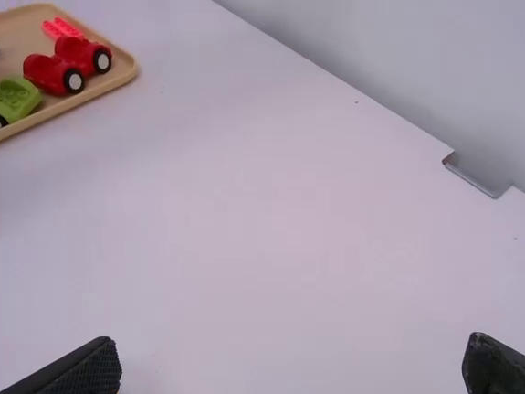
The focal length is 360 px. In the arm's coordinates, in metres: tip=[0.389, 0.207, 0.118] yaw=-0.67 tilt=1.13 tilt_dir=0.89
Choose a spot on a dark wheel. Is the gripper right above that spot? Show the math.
Dark wheel: at (1, 122)
Going straight down, the gripper lands: below the picture
Error right in the picture: about -0.294 m
Error up in the picture: about 0.276 m
Picture right, in the arm's axes = (cos(yaw), sin(yaw)) = (cos(-0.67), sin(-0.67)) = (0.784, -0.621)
Picture up, in the arm's axes = (-sin(yaw), cos(yaw)) = (0.621, 0.784)
Move = error right * picture right + error up * picture up = -0.294 * (0.784, -0.621) + 0.276 * (0.621, 0.784) = (-0.059, 0.399) m
Goal = tip + move = (0.389, 0.207) + (-0.059, 0.399) = (0.330, 0.606) m
Length of the move = sqrt((-0.059)^2 + 0.399^2) = 0.403 m
Lined up (within 0.02 m)? 0.403 >= 0.02, so no
